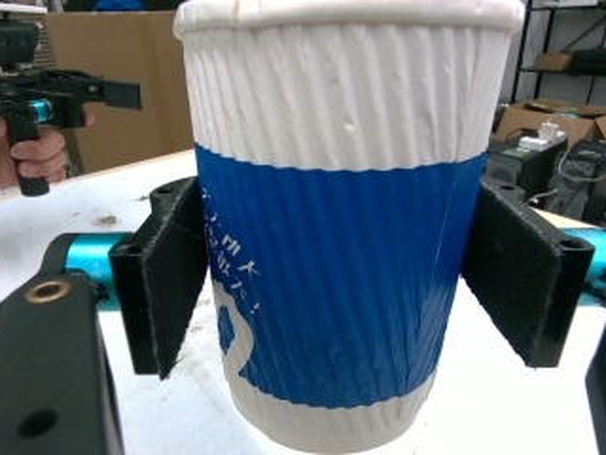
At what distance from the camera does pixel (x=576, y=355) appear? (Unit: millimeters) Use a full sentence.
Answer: The distance from the camera to pixel (x=576, y=355) is 260 millimeters.
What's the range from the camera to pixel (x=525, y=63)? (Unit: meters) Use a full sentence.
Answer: Along the camera's viewing axis, pixel (x=525, y=63) is 2.906 meters out.
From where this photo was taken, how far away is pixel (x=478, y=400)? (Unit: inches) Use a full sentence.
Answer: From the lens, pixel (x=478, y=400) is about 9.2 inches away.
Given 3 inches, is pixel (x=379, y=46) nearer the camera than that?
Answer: yes
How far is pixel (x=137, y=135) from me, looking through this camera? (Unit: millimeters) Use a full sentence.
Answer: In camera coordinates, pixel (x=137, y=135) has a depth of 1928 millimeters.
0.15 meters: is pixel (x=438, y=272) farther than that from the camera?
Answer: no
